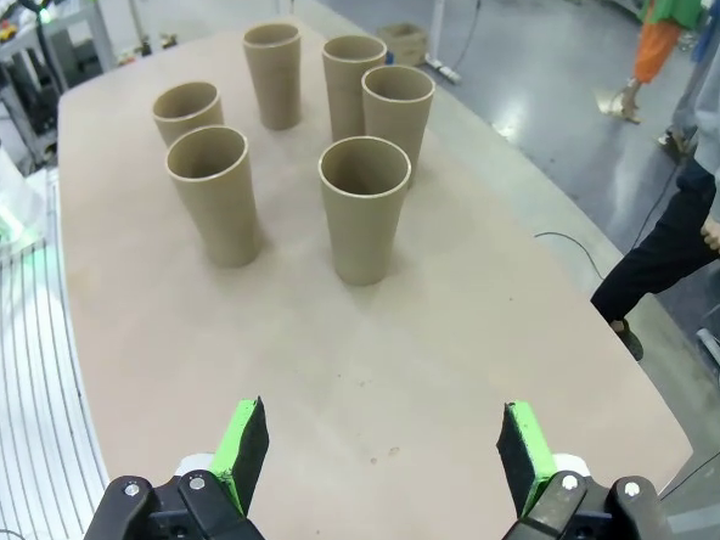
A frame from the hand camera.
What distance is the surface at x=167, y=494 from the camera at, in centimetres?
8.7 centimetres.
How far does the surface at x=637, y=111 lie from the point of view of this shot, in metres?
2.444 metres.
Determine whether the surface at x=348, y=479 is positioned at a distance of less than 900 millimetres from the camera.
Yes.
